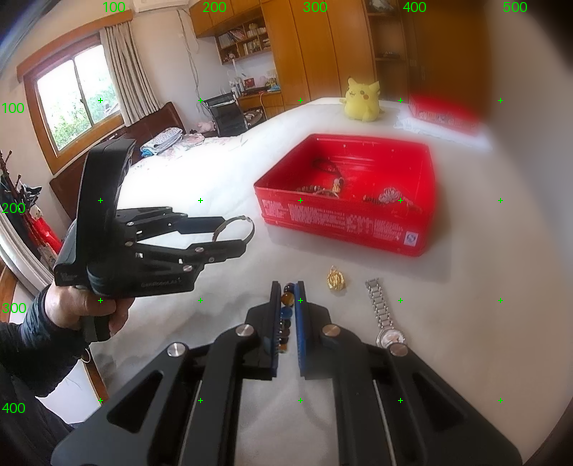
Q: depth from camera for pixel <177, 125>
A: Roughly 230.7 centimetres.
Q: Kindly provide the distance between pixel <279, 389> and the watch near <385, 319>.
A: Roughly 12.6 centimetres.
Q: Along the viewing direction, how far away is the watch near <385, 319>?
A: Roughly 19.8 centimetres.
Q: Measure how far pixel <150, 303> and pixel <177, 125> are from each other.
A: Roughly 280.8 centimetres.
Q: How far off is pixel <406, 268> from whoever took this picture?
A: Roughly 23.6 centimetres.
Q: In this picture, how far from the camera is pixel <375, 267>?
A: Roughly 24.8 centimetres.
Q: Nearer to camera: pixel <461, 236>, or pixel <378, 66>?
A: Pixel <461, 236>.
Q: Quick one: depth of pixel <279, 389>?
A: Roughly 16.7 centimetres.
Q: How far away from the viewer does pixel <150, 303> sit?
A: Roughly 26.4 centimetres.
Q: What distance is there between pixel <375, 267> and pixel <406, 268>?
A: Roughly 4.0 centimetres.
